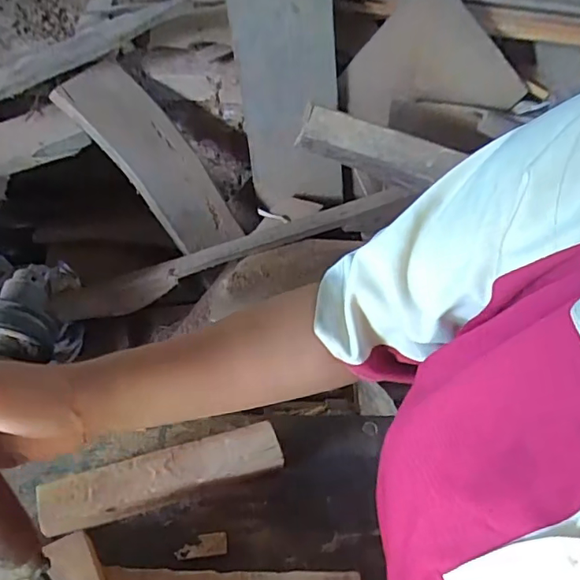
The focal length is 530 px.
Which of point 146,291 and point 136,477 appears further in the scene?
point 146,291

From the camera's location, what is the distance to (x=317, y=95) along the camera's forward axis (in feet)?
4.957

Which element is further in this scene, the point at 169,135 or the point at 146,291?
the point at 169,135

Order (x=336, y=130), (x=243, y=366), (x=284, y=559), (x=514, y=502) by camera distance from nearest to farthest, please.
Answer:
(x=514, y=502) → (x=243, y=366) → (x=284, y=559) → (x=336, y=130)

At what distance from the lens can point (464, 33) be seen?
1.247 meters

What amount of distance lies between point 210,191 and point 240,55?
1.042 feet

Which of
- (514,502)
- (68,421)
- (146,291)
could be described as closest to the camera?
(514,502)

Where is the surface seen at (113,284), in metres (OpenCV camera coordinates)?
(-0.404, -0.007, 1.247)

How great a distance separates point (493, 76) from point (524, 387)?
3.974 ft

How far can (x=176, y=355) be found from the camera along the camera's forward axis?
1.113 ft

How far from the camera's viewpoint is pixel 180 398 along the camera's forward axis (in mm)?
339

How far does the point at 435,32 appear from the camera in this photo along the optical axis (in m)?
1.239

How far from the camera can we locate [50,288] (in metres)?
1.288

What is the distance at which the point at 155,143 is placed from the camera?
4.347 feet

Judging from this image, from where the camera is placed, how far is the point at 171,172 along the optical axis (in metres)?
1.332

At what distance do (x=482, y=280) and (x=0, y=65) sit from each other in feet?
4.551

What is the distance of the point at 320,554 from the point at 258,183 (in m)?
1.036

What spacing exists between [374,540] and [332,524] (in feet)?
0.143

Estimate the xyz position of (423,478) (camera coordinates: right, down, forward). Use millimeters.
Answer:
(67, 95, 257)

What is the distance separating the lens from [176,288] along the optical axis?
1237 mm

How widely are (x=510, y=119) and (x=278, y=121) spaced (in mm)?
602

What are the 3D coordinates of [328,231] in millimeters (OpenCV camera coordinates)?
(87, -128, 1215)

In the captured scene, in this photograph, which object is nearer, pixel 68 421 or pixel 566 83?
pixel 68 421
